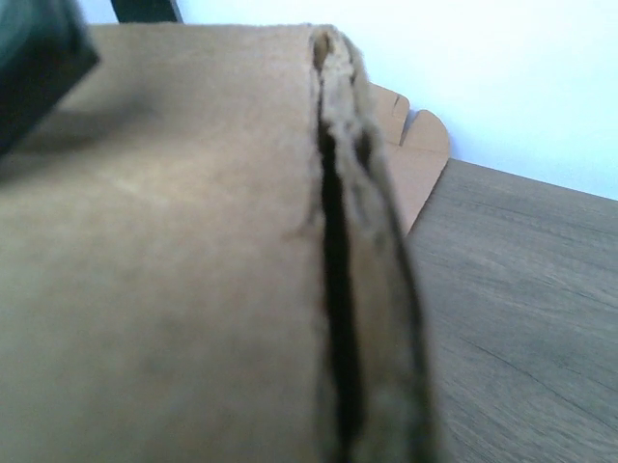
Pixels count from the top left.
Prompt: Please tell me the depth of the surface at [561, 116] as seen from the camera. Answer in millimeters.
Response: It's roughly 385 millimeters from the lens.

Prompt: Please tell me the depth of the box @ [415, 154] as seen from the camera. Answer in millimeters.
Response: It's roughly 438 millimeters from the lens.

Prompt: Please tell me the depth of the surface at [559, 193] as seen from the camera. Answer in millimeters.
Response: It's roughly 380 millimeters from the lens.

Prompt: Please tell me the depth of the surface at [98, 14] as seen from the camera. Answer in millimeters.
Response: It's roughly 575 millimeters from the lens.

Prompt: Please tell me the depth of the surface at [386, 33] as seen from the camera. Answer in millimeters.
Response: It's roughly 449 millimeters from the lens.

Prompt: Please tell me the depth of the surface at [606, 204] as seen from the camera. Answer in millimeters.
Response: It's roughly 362 millimeters from the lens.

